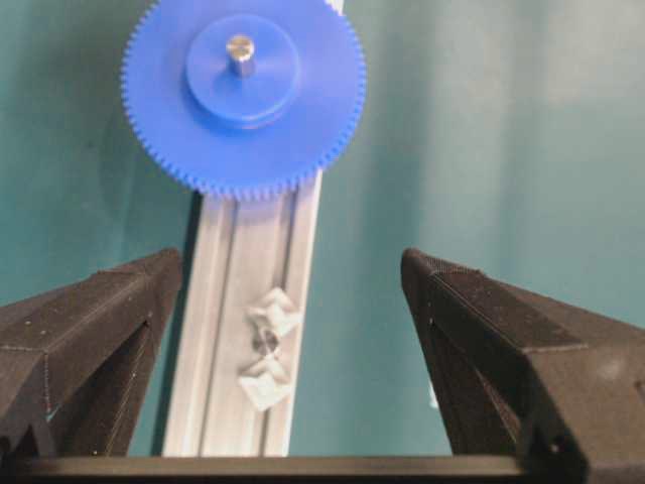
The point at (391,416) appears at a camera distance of 344 millimeters.
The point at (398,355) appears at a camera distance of 352 millimeters.
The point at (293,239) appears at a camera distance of 341 millimeters.
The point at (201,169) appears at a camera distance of 324 millimeters.
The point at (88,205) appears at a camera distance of 368 millimeters.
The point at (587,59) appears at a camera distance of 399 millimeters.
